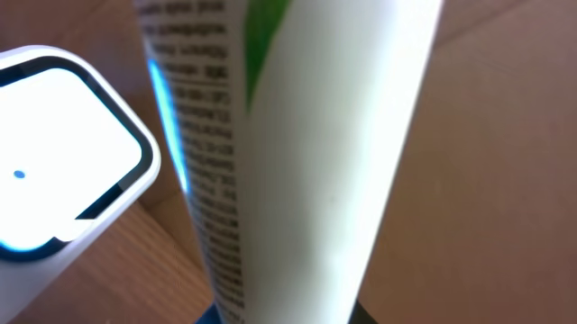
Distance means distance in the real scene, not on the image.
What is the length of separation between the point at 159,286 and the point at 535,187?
32.3cm

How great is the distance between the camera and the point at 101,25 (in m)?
0.22

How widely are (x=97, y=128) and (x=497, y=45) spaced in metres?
0.26

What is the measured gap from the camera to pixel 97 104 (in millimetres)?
158

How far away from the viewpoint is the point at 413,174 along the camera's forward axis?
0.25 m

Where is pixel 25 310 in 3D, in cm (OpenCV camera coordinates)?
(-14.4, 8.3, 16.1)

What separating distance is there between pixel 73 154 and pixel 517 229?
1.109 feet

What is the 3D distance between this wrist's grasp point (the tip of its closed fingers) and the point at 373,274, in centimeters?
23.1

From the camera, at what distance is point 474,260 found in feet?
0.90

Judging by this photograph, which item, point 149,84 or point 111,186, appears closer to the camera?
point 111,186

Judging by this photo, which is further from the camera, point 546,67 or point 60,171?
point 546,67

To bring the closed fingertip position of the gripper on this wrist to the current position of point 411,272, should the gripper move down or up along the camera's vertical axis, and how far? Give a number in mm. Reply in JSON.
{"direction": "down", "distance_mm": 76}

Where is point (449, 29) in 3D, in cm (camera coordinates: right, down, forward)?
(11.2, -9.0, 19.9)

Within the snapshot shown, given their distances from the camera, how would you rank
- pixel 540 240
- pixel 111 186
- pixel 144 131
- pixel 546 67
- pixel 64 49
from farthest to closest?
pixel 540 240
pixel 64 49
pixel 546 67
pixel 144 131
pixel 111 186

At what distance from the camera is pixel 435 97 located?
0.22 m

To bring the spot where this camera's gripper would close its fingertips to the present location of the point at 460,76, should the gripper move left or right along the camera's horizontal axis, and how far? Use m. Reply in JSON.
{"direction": "right", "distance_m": 0.127}

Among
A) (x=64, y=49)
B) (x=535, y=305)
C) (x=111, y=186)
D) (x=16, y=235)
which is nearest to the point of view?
(x=16, y=235)

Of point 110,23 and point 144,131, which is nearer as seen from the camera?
point 144,131

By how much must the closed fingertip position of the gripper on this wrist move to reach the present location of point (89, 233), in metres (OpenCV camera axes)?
(-0.094, 0.000, 0.044)

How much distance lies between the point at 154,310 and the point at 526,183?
0.32 metres

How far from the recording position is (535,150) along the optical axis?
22.9 centimetres

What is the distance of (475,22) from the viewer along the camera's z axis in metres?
0.20

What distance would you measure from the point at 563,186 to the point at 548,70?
0.10m

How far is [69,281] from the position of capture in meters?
0.19

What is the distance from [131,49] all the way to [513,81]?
0.29 meters

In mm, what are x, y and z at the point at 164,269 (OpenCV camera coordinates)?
(-106, 95, 253)

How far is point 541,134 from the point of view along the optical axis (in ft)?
0.73
